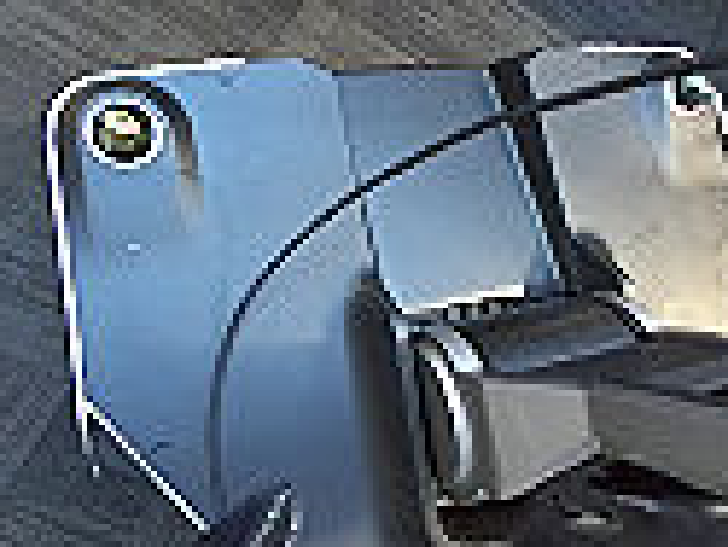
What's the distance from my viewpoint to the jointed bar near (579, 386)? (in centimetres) 26.0 cm
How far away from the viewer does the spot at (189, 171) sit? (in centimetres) 40.2 cm
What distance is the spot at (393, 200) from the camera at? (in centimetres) 47.9 cm
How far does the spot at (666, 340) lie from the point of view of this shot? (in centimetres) 35.2 cm
